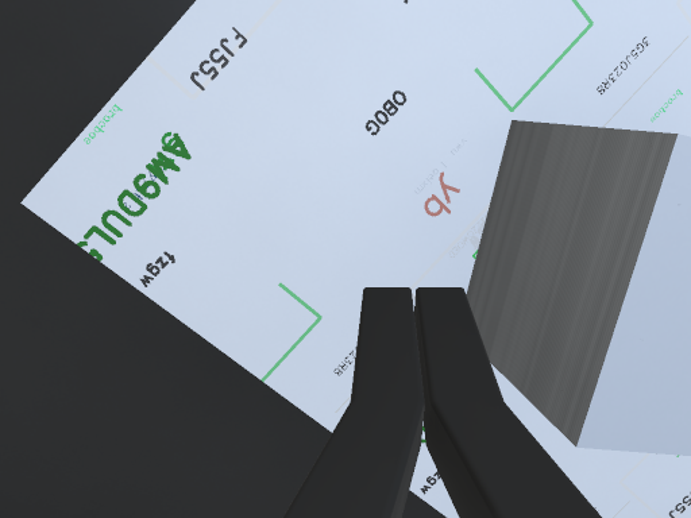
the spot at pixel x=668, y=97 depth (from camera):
0.143m.
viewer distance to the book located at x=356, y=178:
0.133m.
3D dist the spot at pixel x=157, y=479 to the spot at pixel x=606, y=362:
0.132m.
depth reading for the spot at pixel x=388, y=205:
0.136m.
